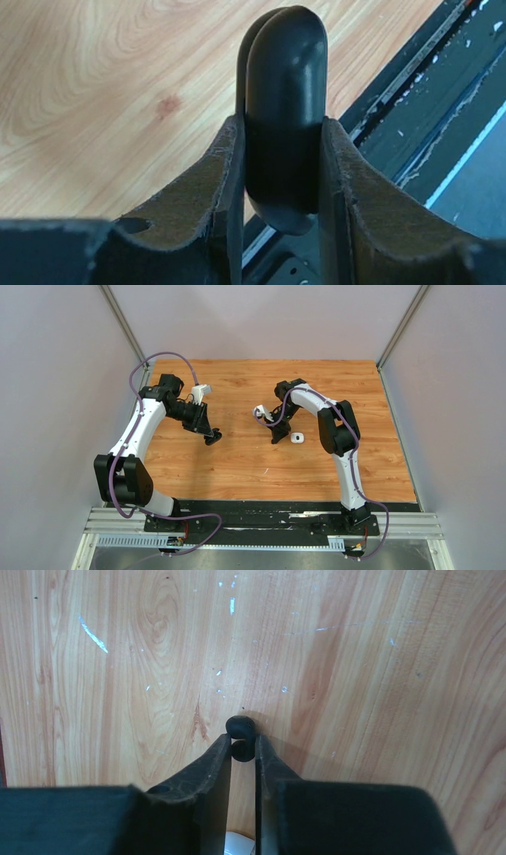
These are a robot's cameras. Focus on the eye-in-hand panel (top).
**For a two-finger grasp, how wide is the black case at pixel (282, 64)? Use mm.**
22 millimetres

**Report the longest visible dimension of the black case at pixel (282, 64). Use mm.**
62 millimetres

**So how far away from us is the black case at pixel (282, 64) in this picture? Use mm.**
132 millimetres

